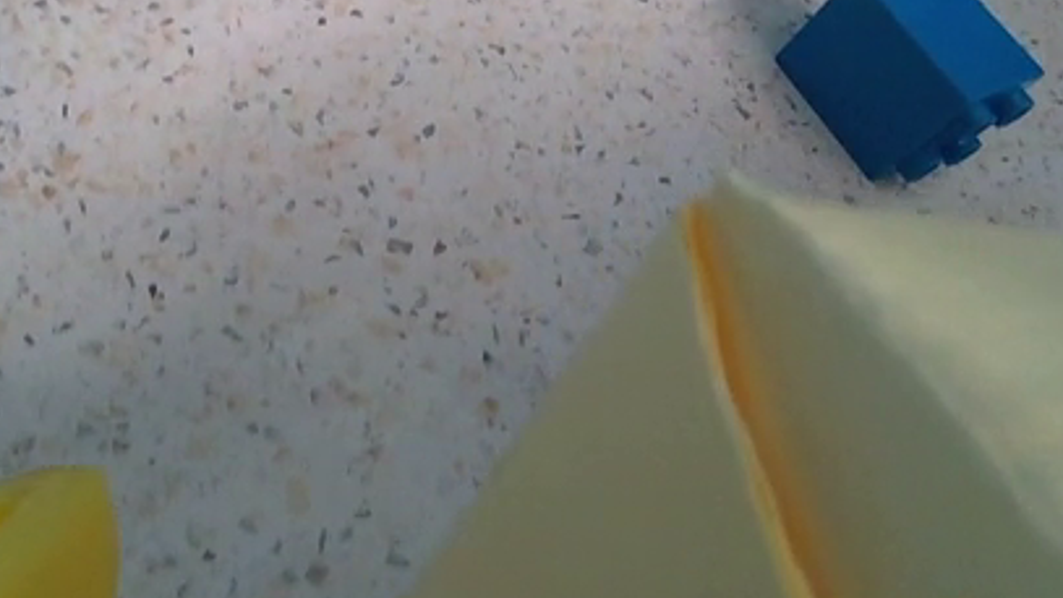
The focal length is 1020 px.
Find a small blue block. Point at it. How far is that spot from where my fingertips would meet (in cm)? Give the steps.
Where the fingertips would meet: at (408, 523), depth ≈ 9.3 cm
Small blue block: at (902, 61), depth ≈ 22.2 cm
Forward = object depth - fingertip depth = 22.2 - 9.3 = 12.9 cm
Right of the fingertips ≈ 11.0 cm
Down from the fingertips ≈ -5.4 cm
Total distance = sqrt(forward^2 + right^2 + down^2) = sqrt(12.9^2 + 11.0^2 + (-5.4)^2) = 17.8 cm
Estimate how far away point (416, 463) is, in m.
0.16
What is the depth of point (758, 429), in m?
0.06
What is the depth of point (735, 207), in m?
0.07
